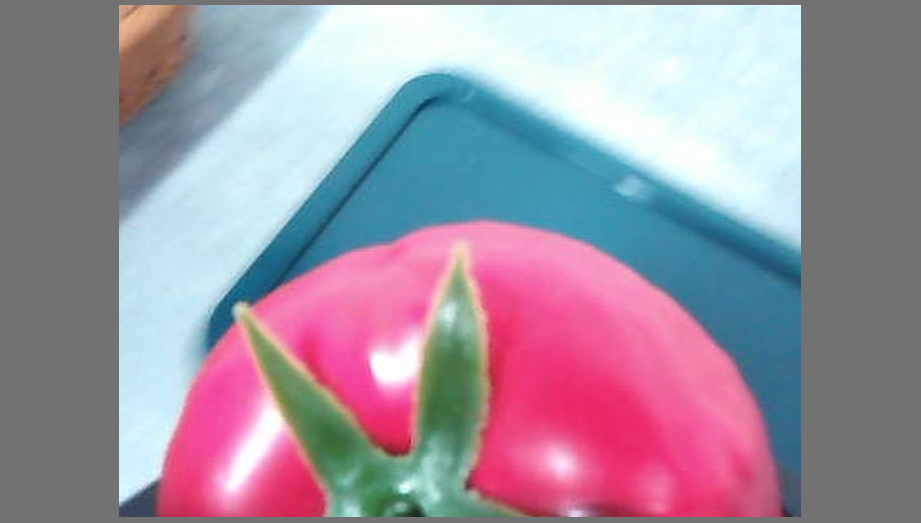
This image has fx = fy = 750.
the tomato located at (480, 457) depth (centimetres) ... 7
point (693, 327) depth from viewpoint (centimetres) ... 9
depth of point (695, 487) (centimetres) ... 7
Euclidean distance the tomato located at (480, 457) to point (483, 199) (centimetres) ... 23
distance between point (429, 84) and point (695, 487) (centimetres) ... 27
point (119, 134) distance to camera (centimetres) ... 32
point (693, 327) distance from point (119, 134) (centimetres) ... 29
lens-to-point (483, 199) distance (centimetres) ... 30
